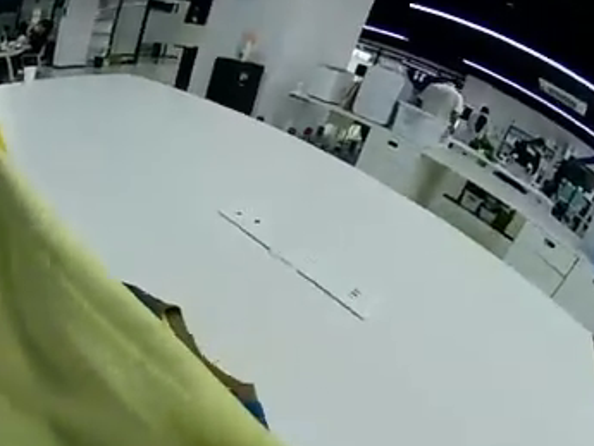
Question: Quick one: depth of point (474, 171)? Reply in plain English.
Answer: The depth of point (474, 171) is 95.6in.

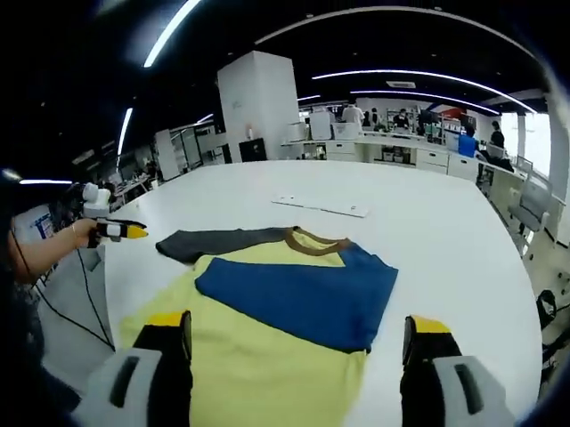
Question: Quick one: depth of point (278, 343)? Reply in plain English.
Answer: The depth of point (278, 343) is 7.8in.

